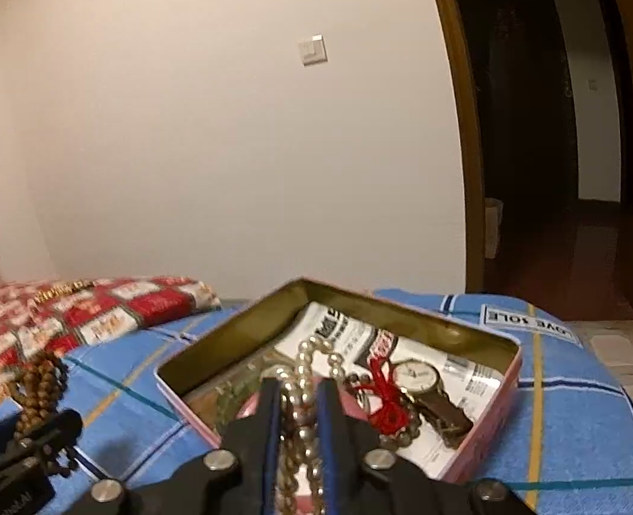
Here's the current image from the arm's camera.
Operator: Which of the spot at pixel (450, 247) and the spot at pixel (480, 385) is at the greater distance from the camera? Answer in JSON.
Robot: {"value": "spot at pixel (450, 247)"}
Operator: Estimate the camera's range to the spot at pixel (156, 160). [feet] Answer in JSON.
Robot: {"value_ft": 4.6}
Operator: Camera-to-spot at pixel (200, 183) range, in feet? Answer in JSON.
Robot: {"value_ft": 4.6}
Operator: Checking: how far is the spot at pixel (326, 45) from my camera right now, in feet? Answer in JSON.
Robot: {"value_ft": 3.5}
